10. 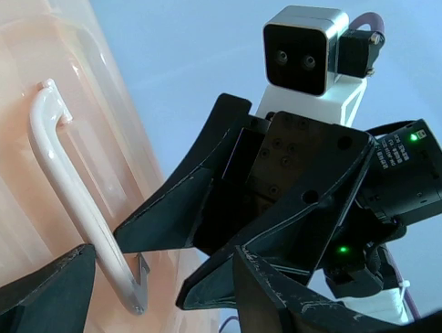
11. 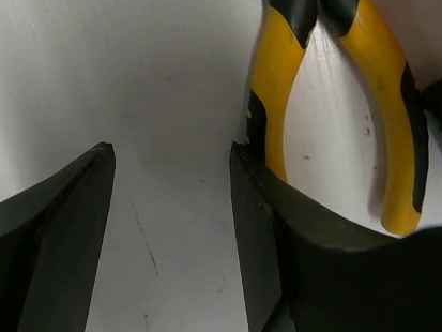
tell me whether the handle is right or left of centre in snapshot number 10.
Left
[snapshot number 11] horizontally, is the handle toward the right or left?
Right
